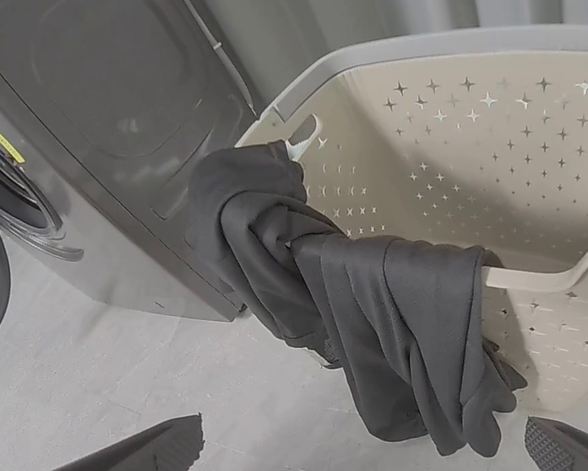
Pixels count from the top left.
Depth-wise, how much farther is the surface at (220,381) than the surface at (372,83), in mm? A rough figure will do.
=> Approx. 232 mm
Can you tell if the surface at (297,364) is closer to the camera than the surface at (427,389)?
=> No
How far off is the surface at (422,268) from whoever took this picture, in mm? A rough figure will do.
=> Approx. 200 mm
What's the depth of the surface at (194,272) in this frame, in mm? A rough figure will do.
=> Approx. 614 mm
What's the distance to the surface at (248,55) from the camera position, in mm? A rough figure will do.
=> Approx. 808 mm
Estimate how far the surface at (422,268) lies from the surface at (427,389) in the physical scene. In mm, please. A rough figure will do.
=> Approx. 130 mm
